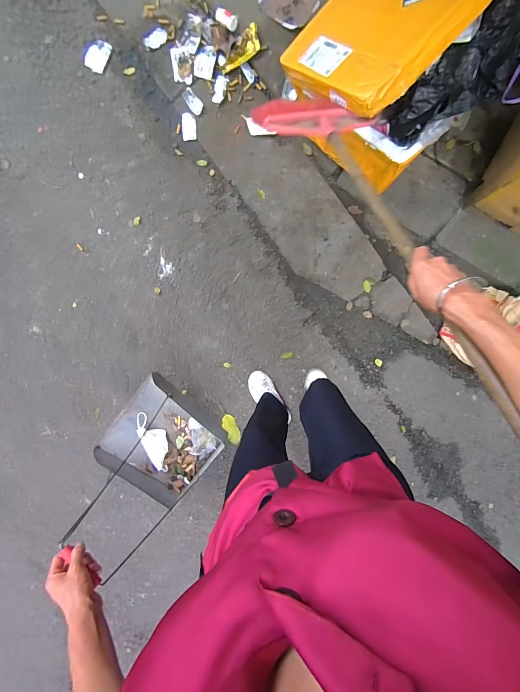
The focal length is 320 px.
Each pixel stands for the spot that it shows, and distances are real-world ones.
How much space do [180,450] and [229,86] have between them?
1.317m

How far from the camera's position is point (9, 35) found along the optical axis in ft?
4.061

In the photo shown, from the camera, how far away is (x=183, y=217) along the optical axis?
1227 mm

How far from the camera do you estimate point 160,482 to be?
1.116m

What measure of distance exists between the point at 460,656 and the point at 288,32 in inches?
60.15

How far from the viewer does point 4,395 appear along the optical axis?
4.478 feet

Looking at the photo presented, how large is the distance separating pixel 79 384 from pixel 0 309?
44.2cm

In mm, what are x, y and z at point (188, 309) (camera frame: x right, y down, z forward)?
(-278, -143, 1258)

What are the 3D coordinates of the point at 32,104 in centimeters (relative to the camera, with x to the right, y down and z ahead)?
(-87.0, -92.6, 124.1)

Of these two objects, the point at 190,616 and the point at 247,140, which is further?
the point at 247,140

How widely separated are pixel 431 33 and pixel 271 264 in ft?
2.356

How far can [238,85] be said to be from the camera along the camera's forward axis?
46.82 inches

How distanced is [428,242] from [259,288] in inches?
25.07

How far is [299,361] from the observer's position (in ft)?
4.091

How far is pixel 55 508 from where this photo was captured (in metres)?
1.430

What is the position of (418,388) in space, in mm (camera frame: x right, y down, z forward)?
(603, 163, 1232)

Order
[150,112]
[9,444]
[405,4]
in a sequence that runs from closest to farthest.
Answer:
[405,4]
[150,112]
[9,444]

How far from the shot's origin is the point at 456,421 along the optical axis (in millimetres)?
1222

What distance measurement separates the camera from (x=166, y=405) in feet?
3.573

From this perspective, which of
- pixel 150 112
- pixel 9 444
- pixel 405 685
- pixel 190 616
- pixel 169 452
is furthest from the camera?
pixel 9 444

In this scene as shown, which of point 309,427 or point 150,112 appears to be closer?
point 309,427

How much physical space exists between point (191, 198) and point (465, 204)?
96.4 cm

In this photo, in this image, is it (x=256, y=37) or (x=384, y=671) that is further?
(x=256, y=37)
